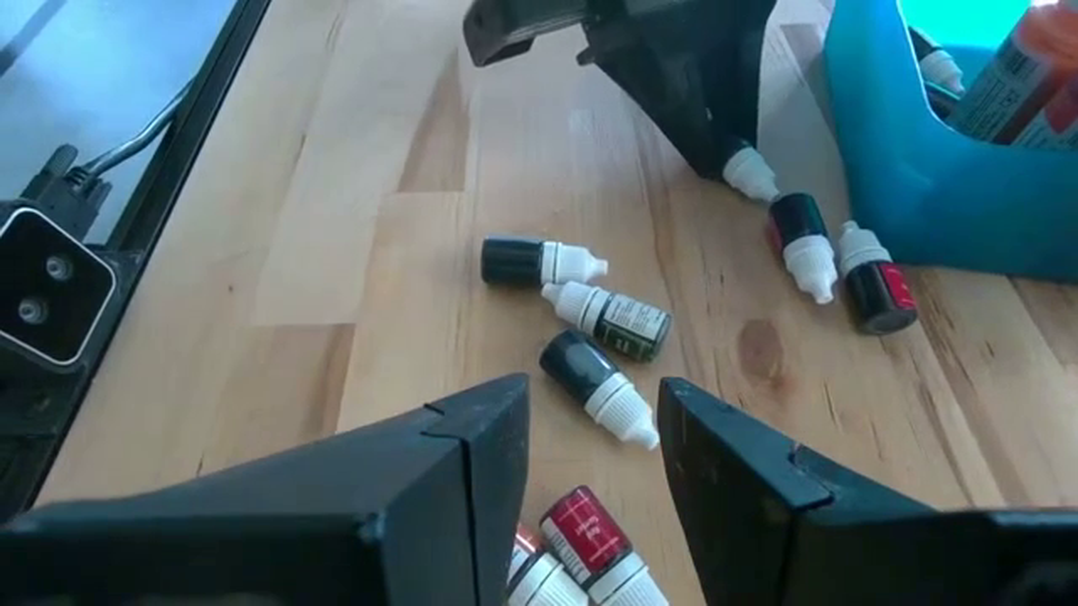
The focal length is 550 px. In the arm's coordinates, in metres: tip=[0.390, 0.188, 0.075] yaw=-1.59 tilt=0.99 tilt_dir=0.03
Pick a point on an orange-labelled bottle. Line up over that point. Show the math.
Orange-labelled bottle: at (1031, 68)
Going straight down, the gripper lands at: (602, 494)
Error right in the picture ≈ 0.162 m
Error up in the picture ≈ 0.136 m
Picture right, in the arm's axes = (cos(yaw), sin(yaw)) = (cos(-1.59), sin(-1.59)) = (-0.019, -1.000)
Picture up, in the arm's axes = (-sin(yaw), cos(yaw)) = (1.000, -0.019)
Move = error right * picture right + error up * picture up = 0.162 * (-0.019, -1.000) + 0.136 * (1.000, -0.019) = (0.133, -0.165) m
Goal = tip + move = (0.390, 0.188) + (0.133, -0.165) = (0.523, 0.023) m
Distance to move = sqrt(0.133^2 + (-0.165)^2) = 0.212 m
Already lined up (within 0.02 m)? 0.212 >= 0.02, so no
